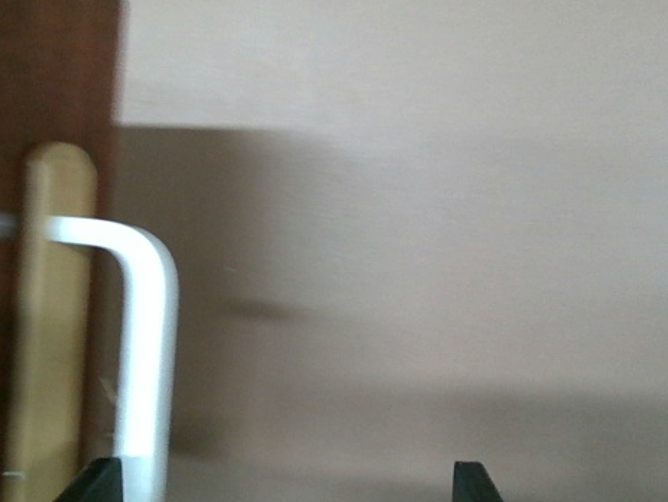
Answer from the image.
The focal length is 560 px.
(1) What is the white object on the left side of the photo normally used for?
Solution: Gripping and pulling by hand
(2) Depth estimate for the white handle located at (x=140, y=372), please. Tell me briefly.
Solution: The camera is 14.9 cm from the white handle located at (x=140, y=372).
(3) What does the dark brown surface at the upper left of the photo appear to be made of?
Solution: The dark brown surface appears to be made of wood.
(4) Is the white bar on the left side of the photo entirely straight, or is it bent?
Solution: The white bar is bent near its top.
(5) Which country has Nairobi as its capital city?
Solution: Kenya
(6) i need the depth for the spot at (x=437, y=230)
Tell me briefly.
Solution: Looks like 28.6 cm.
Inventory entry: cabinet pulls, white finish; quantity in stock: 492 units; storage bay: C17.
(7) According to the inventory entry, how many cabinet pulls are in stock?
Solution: There are 492 units of cabinet pulls in stock.
